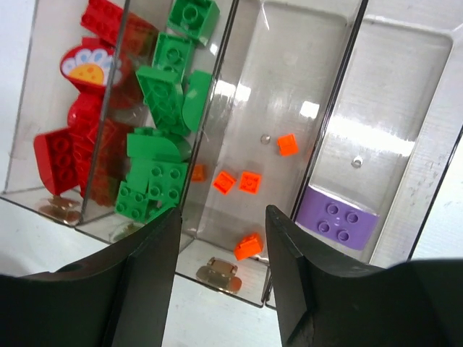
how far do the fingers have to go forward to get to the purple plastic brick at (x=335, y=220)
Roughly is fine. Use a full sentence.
Ignoring sideways offset, the purple plastic brick at (x=335, y=220) is ahead of the fingertips along the gripper's axis by 3 cm.

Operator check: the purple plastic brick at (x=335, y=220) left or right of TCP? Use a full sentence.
To grasp the purple plastic brick at (x=335, y=220), the jaws have to slide right.

